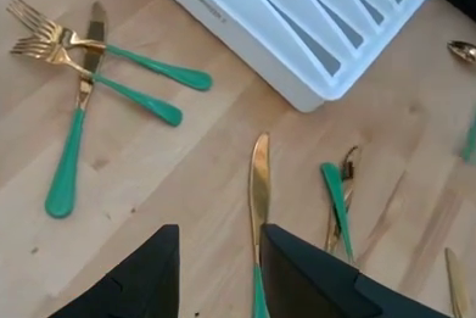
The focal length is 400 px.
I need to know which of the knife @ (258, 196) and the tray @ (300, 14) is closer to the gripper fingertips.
knife
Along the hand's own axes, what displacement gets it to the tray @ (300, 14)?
5.1 inches right / 3.0 inches up / 15.9 inches forward
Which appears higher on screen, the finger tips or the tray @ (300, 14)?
the tray @ (300, 14)
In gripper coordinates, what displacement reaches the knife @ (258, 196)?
2.4 inches right / 3.6 inches down / 9.7 inches forward
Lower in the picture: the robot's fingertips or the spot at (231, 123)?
the robot's fingertips
